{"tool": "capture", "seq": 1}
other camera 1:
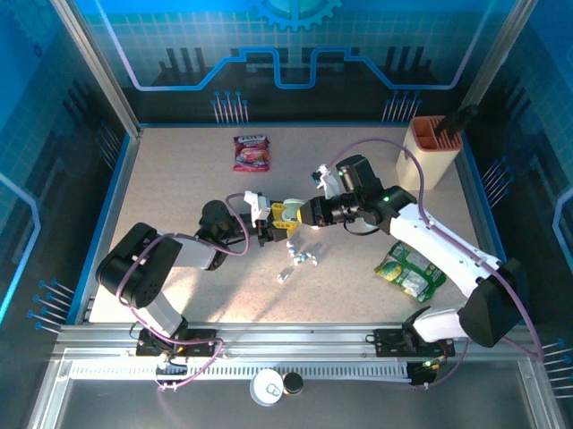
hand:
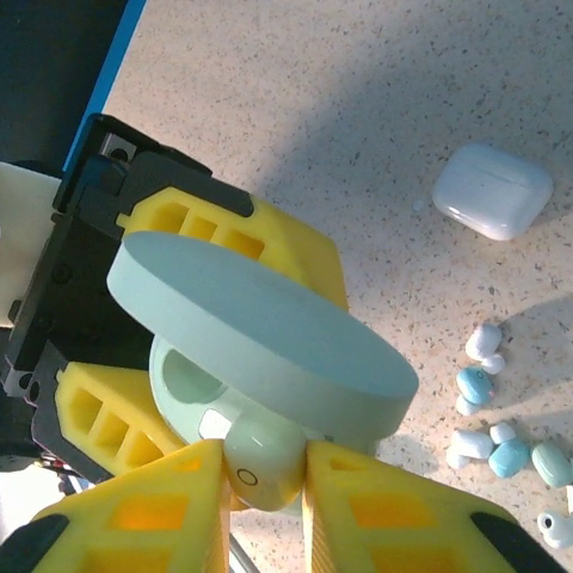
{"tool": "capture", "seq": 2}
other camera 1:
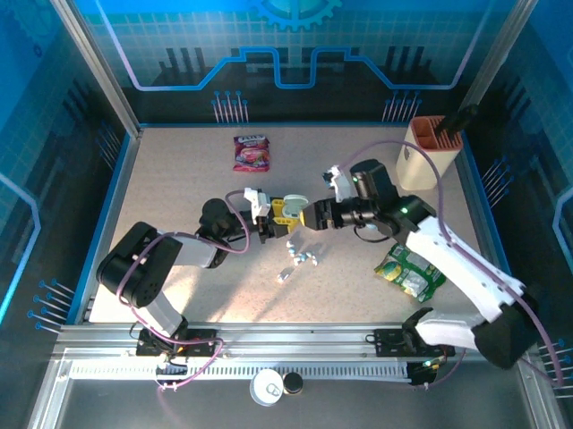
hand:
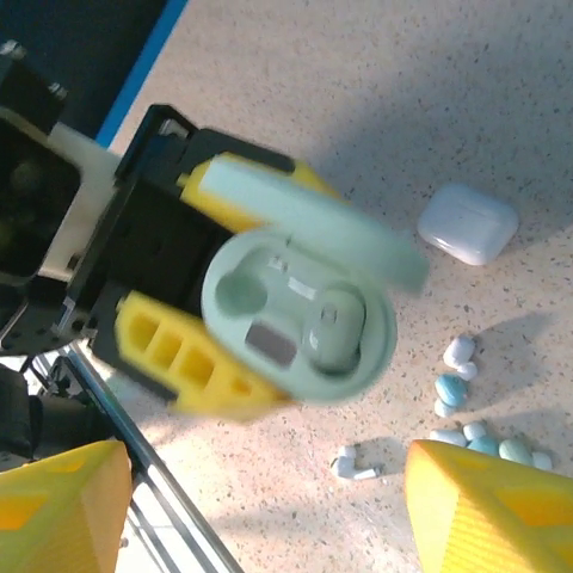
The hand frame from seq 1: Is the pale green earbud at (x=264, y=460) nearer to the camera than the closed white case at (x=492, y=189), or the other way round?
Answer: pale green earbud
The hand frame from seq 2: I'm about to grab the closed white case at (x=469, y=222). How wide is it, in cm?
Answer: 5.7
